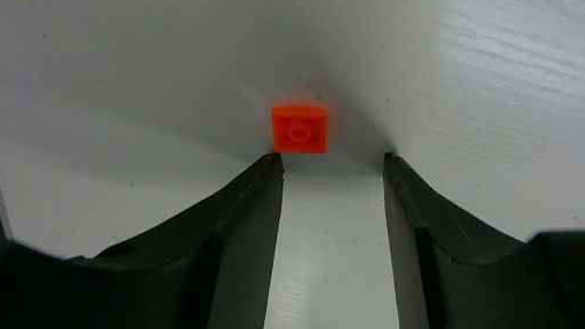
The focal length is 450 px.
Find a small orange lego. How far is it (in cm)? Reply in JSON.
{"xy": [299, 125], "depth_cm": 13.4}
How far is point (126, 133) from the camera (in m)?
0.14
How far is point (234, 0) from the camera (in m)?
0.11
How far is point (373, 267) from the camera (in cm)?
18.7
